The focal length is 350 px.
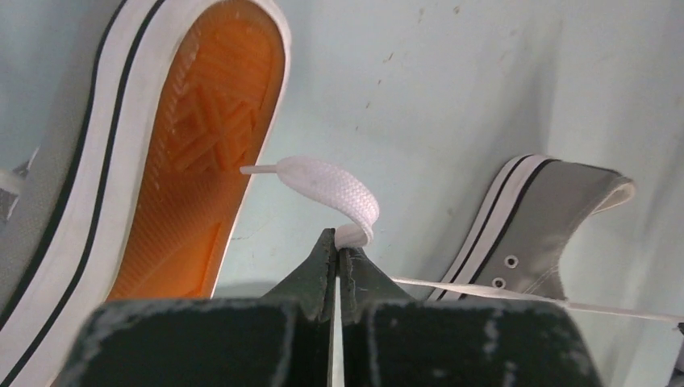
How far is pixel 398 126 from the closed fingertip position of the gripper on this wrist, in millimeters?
99

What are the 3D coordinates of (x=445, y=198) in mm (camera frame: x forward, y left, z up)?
(251, -73, -3)

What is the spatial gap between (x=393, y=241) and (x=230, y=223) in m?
0.121

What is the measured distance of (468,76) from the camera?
23.4 centimetres

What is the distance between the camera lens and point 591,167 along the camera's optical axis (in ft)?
0.734

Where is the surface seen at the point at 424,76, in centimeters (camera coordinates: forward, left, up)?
(21.8, -5.1, 7.4)

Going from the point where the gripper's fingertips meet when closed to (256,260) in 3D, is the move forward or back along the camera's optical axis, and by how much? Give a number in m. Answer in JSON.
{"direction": "forward", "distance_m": 0.049}

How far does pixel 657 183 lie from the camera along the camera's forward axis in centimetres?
39.1

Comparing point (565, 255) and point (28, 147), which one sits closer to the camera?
point (28, 147)

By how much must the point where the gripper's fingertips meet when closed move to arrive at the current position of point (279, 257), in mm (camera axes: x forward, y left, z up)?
(55, 36, -20)

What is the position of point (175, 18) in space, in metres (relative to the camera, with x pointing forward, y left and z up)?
(0.094, 0.046, 0.048)

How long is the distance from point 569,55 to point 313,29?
218mm

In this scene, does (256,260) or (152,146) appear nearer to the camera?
(152,146)

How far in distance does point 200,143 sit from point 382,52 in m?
0.128

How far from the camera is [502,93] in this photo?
0.825 ft

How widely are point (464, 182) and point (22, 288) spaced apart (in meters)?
0.243

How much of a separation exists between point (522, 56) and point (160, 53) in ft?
0.810

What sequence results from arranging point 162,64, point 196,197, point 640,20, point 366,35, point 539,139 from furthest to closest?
point 640,20 > point 539,139 > point 366,35 > point 196,197 > point 162,64

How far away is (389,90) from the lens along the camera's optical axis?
0.688ft

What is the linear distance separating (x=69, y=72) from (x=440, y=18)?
0.193 metres

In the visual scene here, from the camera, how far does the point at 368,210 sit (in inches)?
4.66

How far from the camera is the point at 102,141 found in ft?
0.325

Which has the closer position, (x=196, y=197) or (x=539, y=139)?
(x=196, y=197)

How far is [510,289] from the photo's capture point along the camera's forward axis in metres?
0.229

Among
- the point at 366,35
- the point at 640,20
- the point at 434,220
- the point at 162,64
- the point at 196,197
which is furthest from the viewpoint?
the point at 640,20

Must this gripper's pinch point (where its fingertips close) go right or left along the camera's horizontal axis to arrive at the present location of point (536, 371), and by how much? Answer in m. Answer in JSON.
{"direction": "right", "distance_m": 0.019}

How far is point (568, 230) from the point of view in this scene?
8.59 inches
